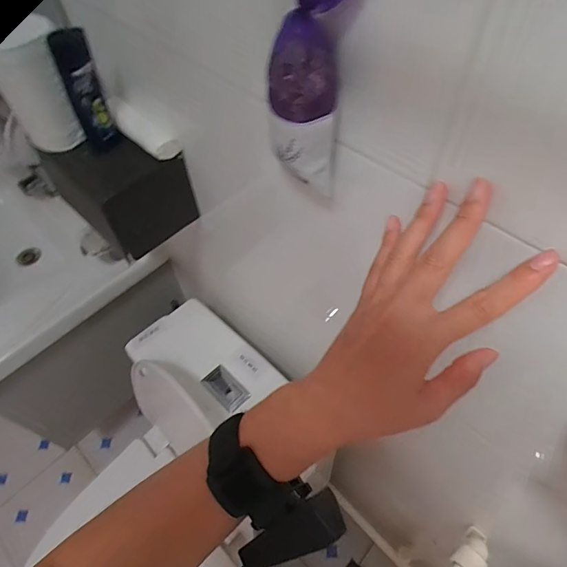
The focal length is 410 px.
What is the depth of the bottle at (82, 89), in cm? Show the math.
Edge pixels: (61, 28), (107, 151)
Physical size ≈ 14.7 cm
Apparent size = √((107 - 61)² + (151 - 28)²) = 131 px
Distance = focal length · physical size / apparent size = 410 · 14.7 / 131 = 46.0 cm
